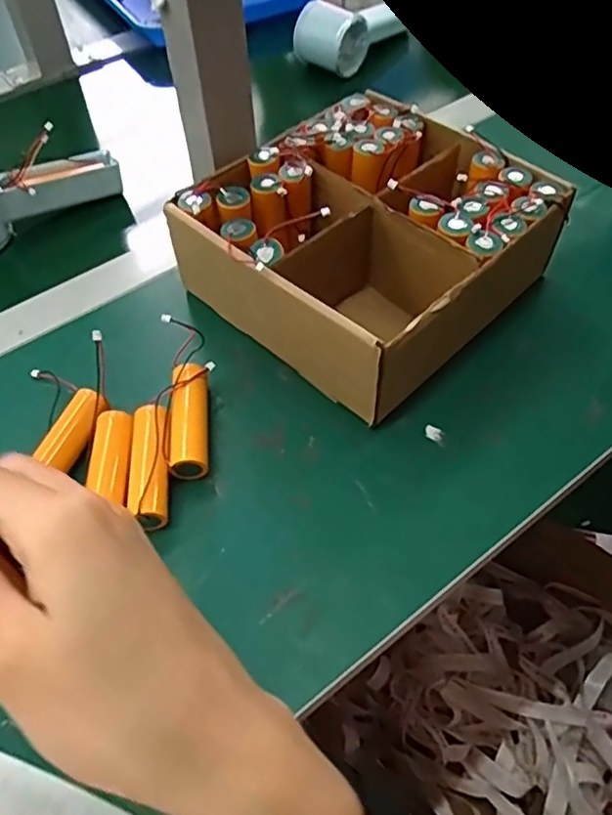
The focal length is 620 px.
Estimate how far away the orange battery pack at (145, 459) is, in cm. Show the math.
Edges: (149, 404), (149, 531)
Physical size ≈ 7.2 cm
Size in pixels = 531 - 404 = 127 px
Distance from the camera = focal length × physical size / size in pixels = 620 × 7.2 / 127 = 35.1 cm
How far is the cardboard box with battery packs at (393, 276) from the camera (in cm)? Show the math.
Edges: (220, 169), (460, 350)
Physical size ≈ 20.7 cm
Size in pixels = √((460 - 220)² + (350 - 169)²) = 301 px
Distance from the camera = focal length × physical size / size in pixels = 620 × 20.7 / 301 = 42.6 cm
